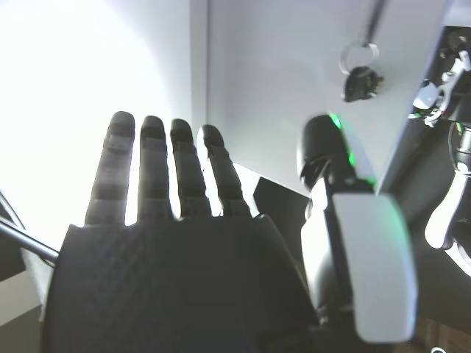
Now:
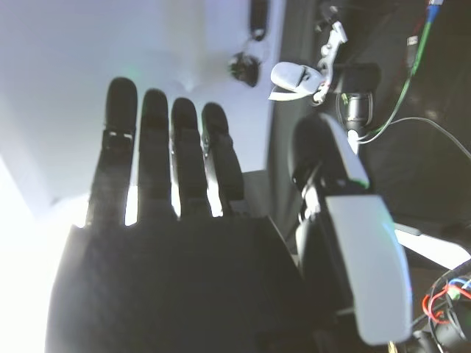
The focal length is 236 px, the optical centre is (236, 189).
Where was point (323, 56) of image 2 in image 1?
[443, 82]
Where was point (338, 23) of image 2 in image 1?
[464, 52]
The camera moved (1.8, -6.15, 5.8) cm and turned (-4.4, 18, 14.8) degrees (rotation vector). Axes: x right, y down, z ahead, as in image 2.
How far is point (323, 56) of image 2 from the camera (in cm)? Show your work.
In image 1: (443, 82)
Lens distortion: too large to triangulate
Depth by eye ≈ 41.3 cm
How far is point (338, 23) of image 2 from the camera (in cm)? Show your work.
In image 1: (464, 52)
Lens distortion: too large to triangulate
Depth by eye ≈ 36.2 cm
